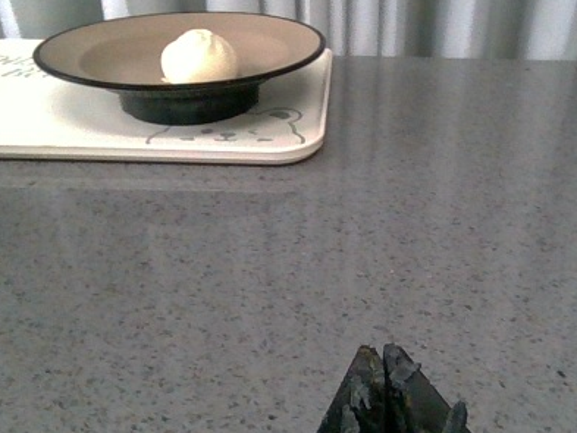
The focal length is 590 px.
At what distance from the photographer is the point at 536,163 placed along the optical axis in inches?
15.50

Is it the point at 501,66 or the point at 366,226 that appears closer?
the point at 366,226

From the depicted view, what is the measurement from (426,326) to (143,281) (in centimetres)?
13.7

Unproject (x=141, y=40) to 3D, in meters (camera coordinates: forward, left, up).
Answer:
(0.534, 0.131, 0.158)

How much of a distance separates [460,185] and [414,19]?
12.88 inches

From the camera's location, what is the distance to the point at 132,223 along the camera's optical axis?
1.104 ft

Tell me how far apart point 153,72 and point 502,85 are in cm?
31.9

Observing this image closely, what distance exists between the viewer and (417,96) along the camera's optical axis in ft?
1.700

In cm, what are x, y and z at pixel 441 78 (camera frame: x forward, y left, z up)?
(56.0, -14.8, 13.3)

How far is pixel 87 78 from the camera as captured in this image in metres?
0.444

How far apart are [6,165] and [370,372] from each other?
1.262 ft

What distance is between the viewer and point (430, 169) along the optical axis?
38.8 cm

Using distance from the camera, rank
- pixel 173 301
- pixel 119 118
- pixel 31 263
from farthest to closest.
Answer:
pixel 119 118, pixel 31 263, pixel 173 301

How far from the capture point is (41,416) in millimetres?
217

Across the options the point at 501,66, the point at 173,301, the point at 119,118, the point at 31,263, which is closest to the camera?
the point at 173,301

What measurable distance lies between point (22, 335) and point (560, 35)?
586 mm

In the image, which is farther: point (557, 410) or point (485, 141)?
point (485, 141)

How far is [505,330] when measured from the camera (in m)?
0.248

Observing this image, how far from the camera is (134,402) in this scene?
22.1cm

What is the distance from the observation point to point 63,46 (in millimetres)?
486

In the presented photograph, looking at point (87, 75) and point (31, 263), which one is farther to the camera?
point (87, 75)

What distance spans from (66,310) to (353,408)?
0.727ft

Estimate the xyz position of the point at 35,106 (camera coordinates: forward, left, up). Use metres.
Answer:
(0.505, 0.213, 0.093)
